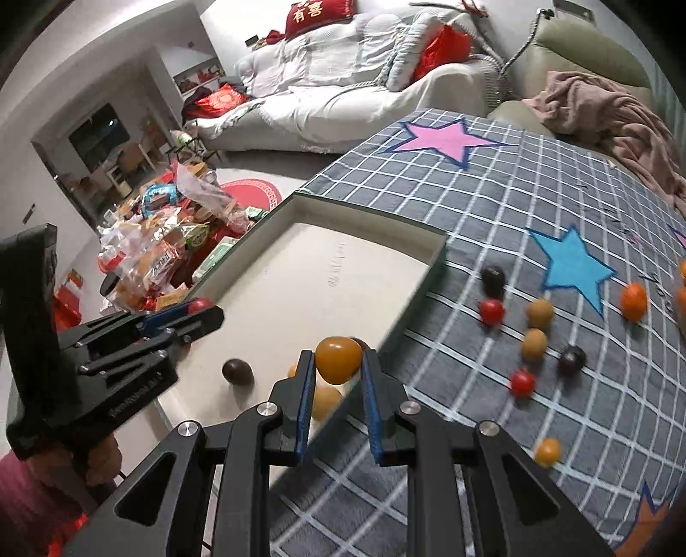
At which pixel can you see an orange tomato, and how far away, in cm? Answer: (338, 359), 11.4 cm
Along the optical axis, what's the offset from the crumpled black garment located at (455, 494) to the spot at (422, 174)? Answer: There isn't a crumpled black garment in this view.
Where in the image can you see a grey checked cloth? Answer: (514, 206)
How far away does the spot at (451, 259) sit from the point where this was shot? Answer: Around 24.7 cm.
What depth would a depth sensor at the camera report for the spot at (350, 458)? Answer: About 16.8 cm.
